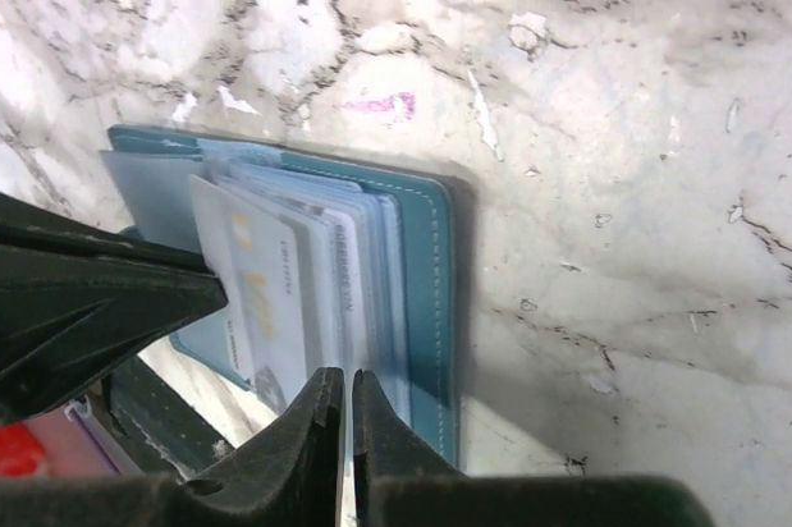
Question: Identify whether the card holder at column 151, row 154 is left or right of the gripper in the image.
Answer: Left.

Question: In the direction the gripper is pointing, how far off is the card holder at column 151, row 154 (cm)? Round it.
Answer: About 9 centimetres.

